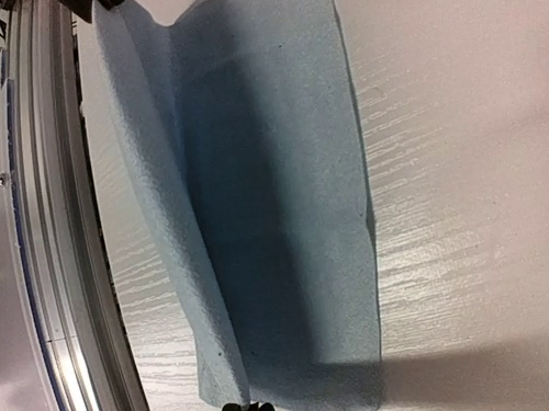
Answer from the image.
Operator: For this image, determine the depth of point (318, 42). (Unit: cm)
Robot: approx. 9.8 cm
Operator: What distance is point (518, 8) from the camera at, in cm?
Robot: approx. 6.6 cm
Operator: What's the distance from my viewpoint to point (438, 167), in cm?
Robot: approx. 8.1 cm
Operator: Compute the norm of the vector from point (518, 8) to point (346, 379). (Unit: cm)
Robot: approx. 10.4 cm
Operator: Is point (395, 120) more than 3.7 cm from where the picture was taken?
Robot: yep
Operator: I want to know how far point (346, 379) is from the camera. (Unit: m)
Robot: approx. 0.095 m
